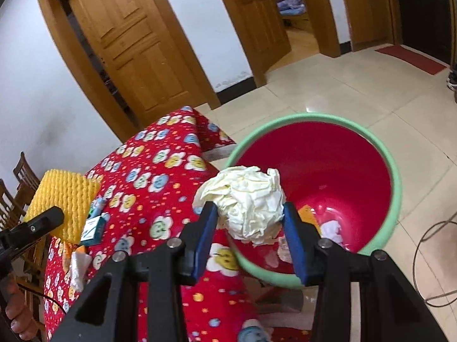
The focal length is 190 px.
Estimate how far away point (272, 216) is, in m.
0.105
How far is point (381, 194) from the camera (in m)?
0.210
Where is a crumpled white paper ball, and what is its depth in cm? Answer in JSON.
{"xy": [246, 207], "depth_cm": 10.5}
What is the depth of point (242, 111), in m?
1.459
